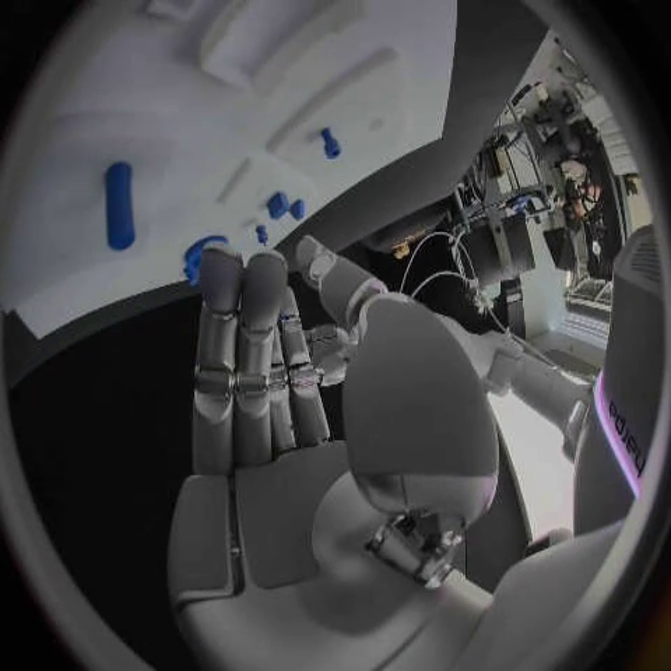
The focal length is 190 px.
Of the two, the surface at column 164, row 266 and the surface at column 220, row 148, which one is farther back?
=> surface at column 164, row 266
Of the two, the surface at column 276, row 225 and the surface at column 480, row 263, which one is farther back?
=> surface at column 480, row 263
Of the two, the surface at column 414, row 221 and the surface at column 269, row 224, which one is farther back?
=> surface at column 414, row 221
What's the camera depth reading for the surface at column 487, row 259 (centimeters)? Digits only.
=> 90.4
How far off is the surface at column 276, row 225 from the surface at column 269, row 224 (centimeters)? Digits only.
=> 1.6
